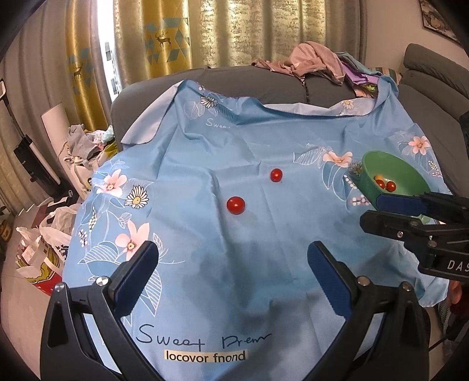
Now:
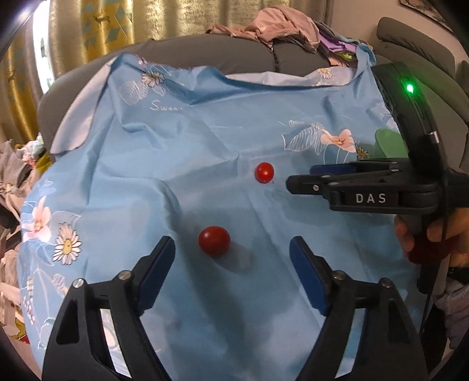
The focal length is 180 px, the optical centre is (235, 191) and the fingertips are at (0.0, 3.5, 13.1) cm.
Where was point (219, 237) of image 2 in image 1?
[239, 203]
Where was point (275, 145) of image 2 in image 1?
[286, 158]
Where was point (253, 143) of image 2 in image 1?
[272, 155]
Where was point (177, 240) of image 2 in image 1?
[214, 200]
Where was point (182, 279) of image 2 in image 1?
[213, 221]
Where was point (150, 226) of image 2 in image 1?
[200, 191]
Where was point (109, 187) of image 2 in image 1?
[174, 169]
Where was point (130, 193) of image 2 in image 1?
[189, 174]
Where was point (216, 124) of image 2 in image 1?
[252, 141]
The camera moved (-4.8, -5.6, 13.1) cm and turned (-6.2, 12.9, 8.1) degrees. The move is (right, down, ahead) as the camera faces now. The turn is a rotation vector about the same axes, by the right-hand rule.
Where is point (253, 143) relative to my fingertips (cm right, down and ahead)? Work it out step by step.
Match in image 1: (272, 155)
Lens distortion: small
With the camera's turn undone = (272, 155) rotated by (6.2, -12.9, -8.1) degrees = (225, 133)
Parallax in x = 225 - 253 = -28 px
Pixels from centre = 225 - 235 = -10 px
Depth = (focal length × move right - pixels from centre × move ahead) / parallax = (180 × (-4.8) - (-10) × 13.1) / (-28) = (-864 - (-131)) / (-28) = -733 / (-28) = 26.2 cm
Right of the camera ≈ 2.8 cm
Down from the camera ≈ -7.2 cm
Offset = (right, down, depth) - fingertips = (2.8, -7.2, 26.2) - (0.0, 3.5, 13.1) = (2.8, -10.7, 13.1) cm
If I closed now, would that point be between the fingertips? no
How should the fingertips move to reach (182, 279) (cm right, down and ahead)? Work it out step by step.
Match in image 1: (213, 221)
Lens distortion: too large to triangulate
Depth ≈ 13.6 cm
Right of the camera ≈ -4.5 cm
Down from the camera ≈ 7.5 cm
Offset = (right, down, depth) - fingertips = (-4.5, 7.5, 13.6) - (0.0, 3.5, 13.1) = (-4.5, 4.0, 0.5) cm
If I closed now, would that point be between the fingertips? no
